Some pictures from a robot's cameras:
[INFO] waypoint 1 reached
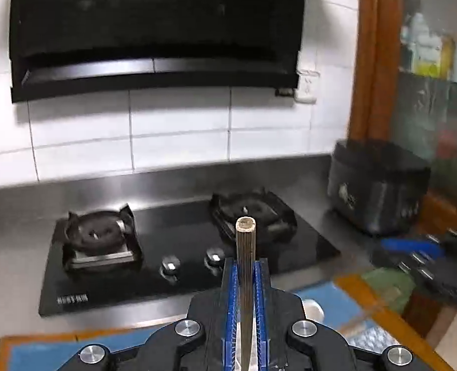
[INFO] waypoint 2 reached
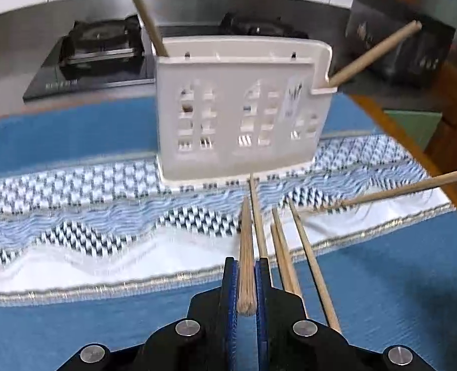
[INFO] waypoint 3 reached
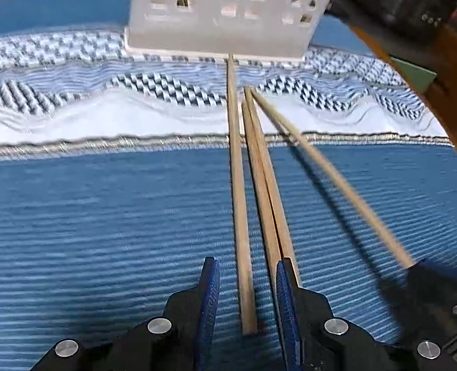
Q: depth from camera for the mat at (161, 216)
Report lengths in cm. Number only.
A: 16.7
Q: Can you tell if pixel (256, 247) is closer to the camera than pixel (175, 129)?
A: yes
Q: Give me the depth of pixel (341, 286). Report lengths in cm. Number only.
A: 16.7
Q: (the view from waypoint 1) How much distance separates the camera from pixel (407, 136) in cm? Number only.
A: 98.1
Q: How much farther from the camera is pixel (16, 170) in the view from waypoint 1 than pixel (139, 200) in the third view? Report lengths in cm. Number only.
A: 65.1
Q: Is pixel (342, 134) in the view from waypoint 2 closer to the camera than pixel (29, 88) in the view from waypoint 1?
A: yes
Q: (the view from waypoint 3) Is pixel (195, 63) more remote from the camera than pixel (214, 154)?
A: yes
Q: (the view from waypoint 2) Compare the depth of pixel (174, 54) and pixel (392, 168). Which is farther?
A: pixel (392, 168)
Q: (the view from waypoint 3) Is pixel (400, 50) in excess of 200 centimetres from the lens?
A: no
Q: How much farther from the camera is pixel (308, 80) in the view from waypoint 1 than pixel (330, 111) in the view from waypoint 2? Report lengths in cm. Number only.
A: 55.4
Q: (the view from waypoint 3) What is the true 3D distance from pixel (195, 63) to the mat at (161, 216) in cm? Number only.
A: 16.1
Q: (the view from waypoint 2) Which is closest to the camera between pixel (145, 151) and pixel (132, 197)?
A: pixel (132, 197)
